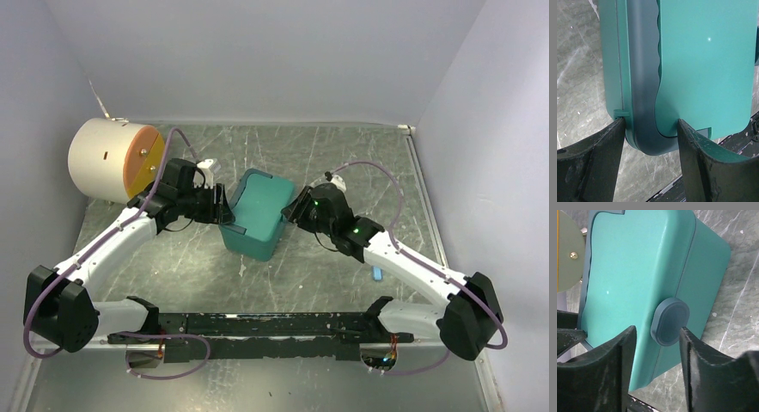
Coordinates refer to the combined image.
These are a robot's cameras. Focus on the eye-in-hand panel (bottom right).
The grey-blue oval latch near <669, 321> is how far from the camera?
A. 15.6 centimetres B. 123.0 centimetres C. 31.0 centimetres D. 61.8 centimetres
A
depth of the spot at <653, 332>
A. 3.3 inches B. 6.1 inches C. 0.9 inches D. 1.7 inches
B
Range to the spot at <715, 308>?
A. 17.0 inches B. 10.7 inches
B
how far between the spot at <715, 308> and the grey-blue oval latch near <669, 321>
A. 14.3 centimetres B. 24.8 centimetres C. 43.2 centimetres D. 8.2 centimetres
A
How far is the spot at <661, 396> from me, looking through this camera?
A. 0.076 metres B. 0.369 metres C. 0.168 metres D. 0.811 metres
B
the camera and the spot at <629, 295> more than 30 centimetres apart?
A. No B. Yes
A
